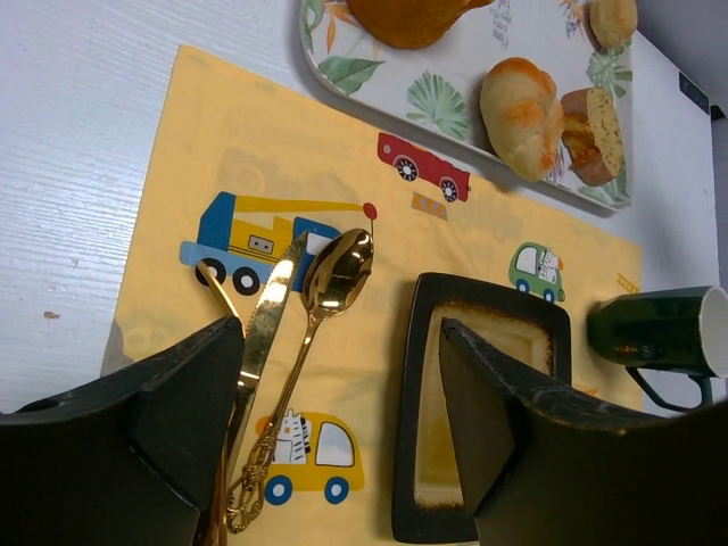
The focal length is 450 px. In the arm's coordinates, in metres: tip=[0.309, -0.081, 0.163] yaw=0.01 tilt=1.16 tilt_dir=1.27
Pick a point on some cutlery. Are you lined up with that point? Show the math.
Cutlery: pixel (323, 295)
Going straight down, the gripper lands at: (210, 340)
Offset right in the image ≈ 0.066 m
Offset up in the image ≈ 0.030 m
Image right, in the arm's axes = (cos(yaw), sin(yaw)) = (cos(0.01), sin(0.01)) = (1.000, 0.010)
Image up, in the arm's axes = (-sin(yaw), cos(yaw)) = (-0.010, 1.000)
Move = offset right × image right + offset up × image up = 0.066 × (1.000, 0.010) + 0.030 × (-0.010, 1.000) = (0.066, 0.031) m
Target = tip + move = (0.309, -0.081) + (0.066, 0.031) = (0.375, -0.050) m
Distance to move = √(0.066² + 0.031²) = 0.073 m
Lined up (within 0.02 m)? 0.073 ≥ 0.02, so no
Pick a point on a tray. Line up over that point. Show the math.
Tray: pixel (375, 79)
Going straight down, the gripper lands at: (210, 340)
Offset right in the image ≈ 0.114 m
Offset up in the image ≈ 0.209 m
Image right, in the arm's axes = (cos(yaw), sin(yaw)) = (cos(0.01), sin(0.01)) = (1.000, 0.010)
Image up, in the arm's axes = (-sin(yaw), cos(yaw)) = (-0.010, 1.000)
Move = offset right × image right + offset up × image up = 0.114 × (1.000, 0.010) + 0.209 × (-0.010, 1.000) = (0.112, 0.210) m
Target = tip + move = (0.309, -0.081) + (0.112, 0.210) = (0.421, 0.129) m
Distance to move = √(0.112² + 0.210²) = 0.238 m
Lined up already (within 0.02 m)? 0.238 ≥ 0.02, so no
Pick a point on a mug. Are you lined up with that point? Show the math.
Mug: pixel (660, 331)
Going straight down, the gripper lands at: (210, 340)
Offset right in the image ≈ 0.391 m
Offset up in the image ≈ 0.012 m
Image right, in the arm's axes = (cos(yaw), sin(yaw)) = (cos(0.01), sin(0.01)) = (1.000, 0.010)
Image up, in the arm's axes = (-sin(yaw), cos(yaw)) = (-0.010, 1.000)
Move = offset right × image right + offset up × image up = 0.391 × (1.000, 0.010) + 0.012 × (-0.010, 1.000) = (0.391, 0.016) m
Target = tip + move = (0.309, -0.081) + (0.391, 0.016) = (0.700, -0.065) m
Distance to move = √(0.391² + 0.016²) = 0.391 m
Lined up (within 0.02 m)? 0.391 ≥ 0.02, so no
